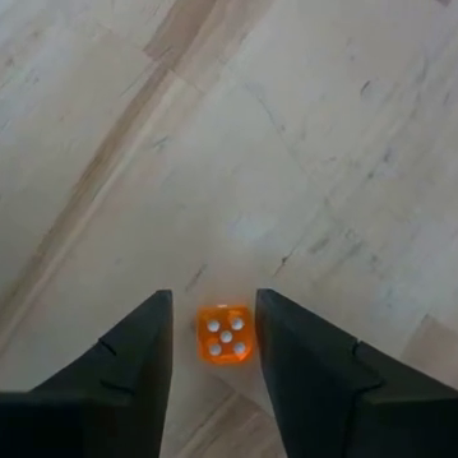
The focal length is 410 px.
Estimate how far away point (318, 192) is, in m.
0.118
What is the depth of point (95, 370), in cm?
6.4
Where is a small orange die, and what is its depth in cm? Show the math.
Position in the image: (225, 325)
Edge pixels: (226, 305), (226, 364)
Span in pixels = 364 - 305 = 59 px
Real span ≈ 1.6 cm
Distance = focal length * real span / span in pixels = 410 * 1.6 / 59 = 11.1 cm
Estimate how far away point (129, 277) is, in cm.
11.6
